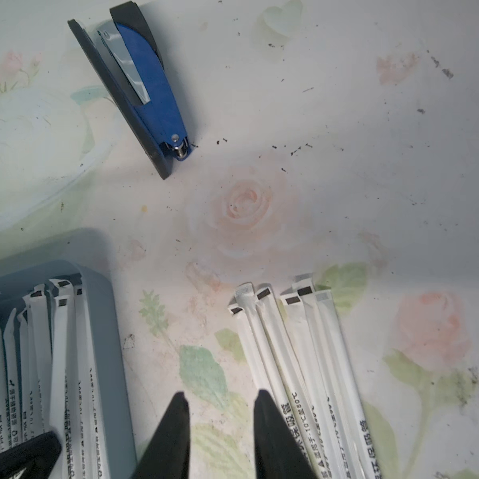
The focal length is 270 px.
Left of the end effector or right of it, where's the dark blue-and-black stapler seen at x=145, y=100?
Left.
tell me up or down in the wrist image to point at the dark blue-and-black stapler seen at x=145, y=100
Up.
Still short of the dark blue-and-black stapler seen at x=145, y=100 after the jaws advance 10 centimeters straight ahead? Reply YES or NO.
YES.
